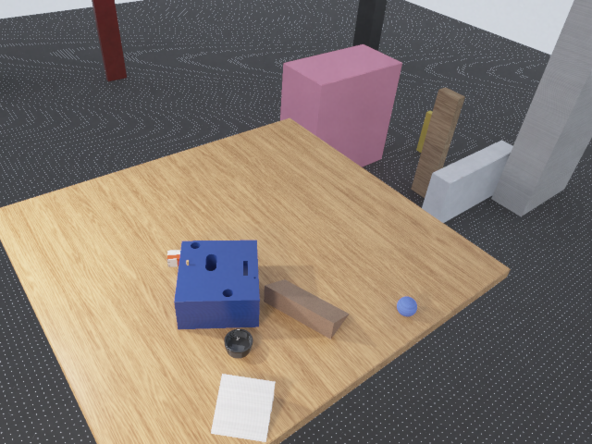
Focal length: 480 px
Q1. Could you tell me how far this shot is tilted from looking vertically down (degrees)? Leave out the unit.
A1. 50

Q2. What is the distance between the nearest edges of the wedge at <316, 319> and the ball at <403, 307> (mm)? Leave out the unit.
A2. 95

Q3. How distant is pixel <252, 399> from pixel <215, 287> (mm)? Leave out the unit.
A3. 213

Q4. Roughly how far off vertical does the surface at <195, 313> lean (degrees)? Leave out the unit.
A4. 0

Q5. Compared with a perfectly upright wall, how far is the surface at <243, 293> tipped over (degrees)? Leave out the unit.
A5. 90

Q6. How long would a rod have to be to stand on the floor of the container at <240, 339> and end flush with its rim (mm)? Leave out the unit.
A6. 18

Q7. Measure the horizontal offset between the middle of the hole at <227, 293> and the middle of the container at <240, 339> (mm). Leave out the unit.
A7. 66

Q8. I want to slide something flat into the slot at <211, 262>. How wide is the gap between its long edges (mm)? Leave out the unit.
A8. 21

